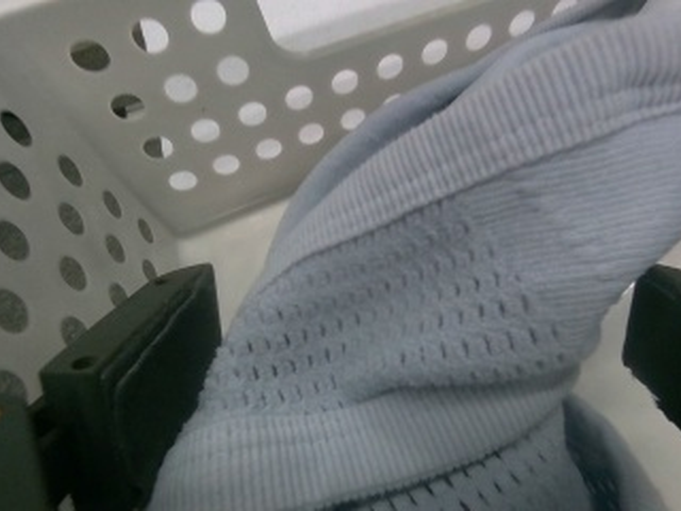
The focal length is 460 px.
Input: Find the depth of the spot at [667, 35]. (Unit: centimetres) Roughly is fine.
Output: The depth is 5 centimetres.
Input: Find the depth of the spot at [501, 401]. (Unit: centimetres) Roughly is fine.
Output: The depth is 6 centimetres.
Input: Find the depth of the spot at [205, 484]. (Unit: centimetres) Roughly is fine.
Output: The depth is 6 centimetres.
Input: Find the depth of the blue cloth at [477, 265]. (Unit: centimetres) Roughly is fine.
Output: The depth is 6 centimetres.
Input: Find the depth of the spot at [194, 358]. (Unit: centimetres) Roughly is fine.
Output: The depth is 8 centimetres.
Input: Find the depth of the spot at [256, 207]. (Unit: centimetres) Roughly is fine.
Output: The depth is 17 centimetres.
